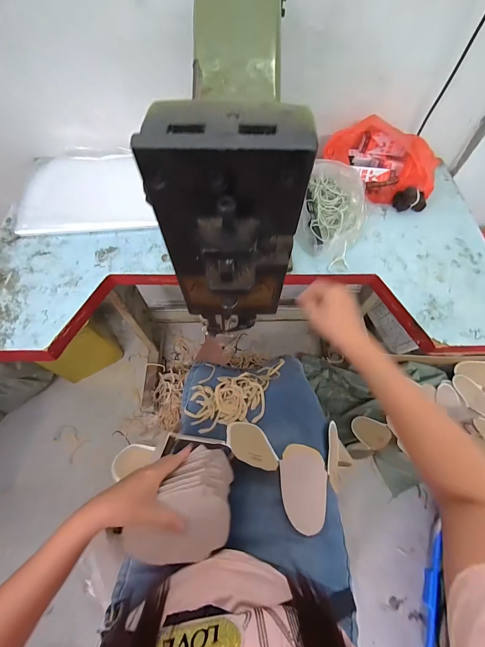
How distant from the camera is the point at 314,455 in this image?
1.638 feet

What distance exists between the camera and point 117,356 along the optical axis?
1.20 meters

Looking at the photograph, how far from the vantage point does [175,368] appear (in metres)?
1.18

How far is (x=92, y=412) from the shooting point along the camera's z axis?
1.09 m

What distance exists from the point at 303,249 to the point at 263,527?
496mm

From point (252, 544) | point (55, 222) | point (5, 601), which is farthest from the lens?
point (55, 222)

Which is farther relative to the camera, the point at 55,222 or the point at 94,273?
the point at 55,222

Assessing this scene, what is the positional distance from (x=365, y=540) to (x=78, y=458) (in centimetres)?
106.8

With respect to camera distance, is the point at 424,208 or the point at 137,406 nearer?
the point at 424,208

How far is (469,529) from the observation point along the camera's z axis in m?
0.27

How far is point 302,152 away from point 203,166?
4.1cm

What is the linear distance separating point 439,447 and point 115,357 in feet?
3.86

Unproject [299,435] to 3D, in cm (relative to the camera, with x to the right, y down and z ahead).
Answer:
(11.4, 22.3, 54.2)

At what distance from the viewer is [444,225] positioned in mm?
565

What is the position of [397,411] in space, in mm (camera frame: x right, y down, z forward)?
(200, 114, 351)

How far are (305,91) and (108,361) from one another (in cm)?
112.8

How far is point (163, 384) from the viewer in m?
1.10

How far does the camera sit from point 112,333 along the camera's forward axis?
3.961ft

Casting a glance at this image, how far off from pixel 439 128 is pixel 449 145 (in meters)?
0.06

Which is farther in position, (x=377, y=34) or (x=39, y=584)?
(x=377, y=34)

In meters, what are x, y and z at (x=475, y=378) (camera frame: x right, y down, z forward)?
(0.847, 0.201, 0.989)

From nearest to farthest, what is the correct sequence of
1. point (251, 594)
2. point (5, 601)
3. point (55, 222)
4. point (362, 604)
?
1. point (5, 601)
2. point (251, 594)
3. point (55, 222)
4. point (362, 604)

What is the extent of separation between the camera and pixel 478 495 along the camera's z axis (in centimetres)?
27.7
